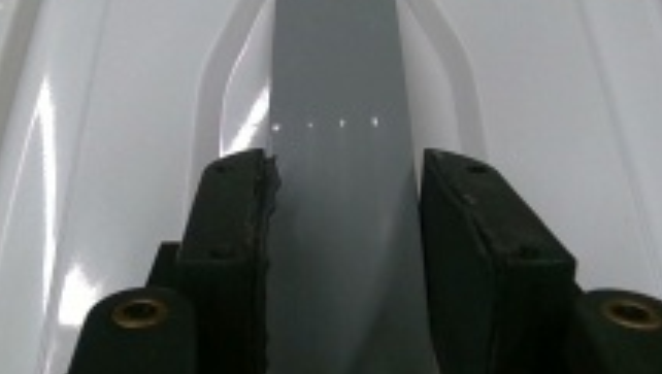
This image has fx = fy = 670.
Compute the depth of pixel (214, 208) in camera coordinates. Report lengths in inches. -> Its depth is about 3.5 inches.
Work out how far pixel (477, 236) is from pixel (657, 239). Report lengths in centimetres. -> Around 8.6 centimetres, point to point.
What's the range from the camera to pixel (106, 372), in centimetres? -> About 6.2 centimetres from the camera.
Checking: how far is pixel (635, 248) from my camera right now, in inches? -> Its depth is about 6.0 inches.
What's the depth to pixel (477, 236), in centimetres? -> 8.4 centimetres.
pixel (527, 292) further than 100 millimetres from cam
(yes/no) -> no
